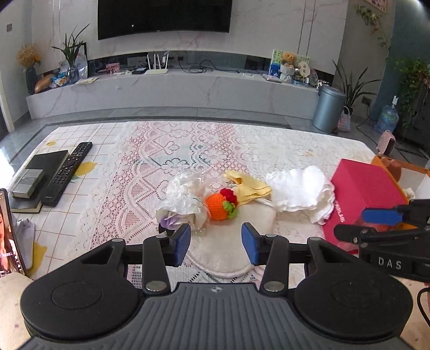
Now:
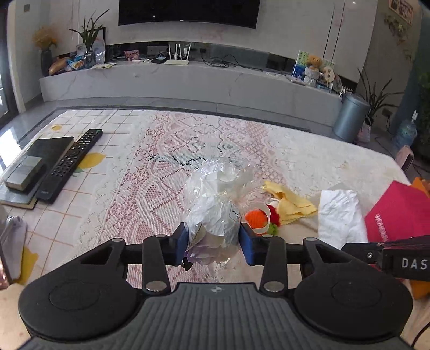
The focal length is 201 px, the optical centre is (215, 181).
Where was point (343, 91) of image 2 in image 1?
[320, 84]
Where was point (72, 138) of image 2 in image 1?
[66, 151]
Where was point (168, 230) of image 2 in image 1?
[150, 216]
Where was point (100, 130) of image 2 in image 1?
[90, 143]
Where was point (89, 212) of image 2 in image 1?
[87, 208]
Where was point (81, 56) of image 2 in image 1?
[65, 72]
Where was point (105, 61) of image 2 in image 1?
[88, 75]
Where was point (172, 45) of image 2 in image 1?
[151, 55]
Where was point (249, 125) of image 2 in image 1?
[218, 127]
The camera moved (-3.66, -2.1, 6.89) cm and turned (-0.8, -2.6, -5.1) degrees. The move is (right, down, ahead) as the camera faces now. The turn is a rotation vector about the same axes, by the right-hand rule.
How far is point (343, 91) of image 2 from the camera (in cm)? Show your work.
Match in image 1: (320, 84)
Lens distortion: too large to triangulate
Depth ~ 149.6 cm
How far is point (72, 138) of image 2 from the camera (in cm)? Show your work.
Match in image 1: (66, 151)
Lens distortion: too large to triangulate
Depth ~ 36.7 cm
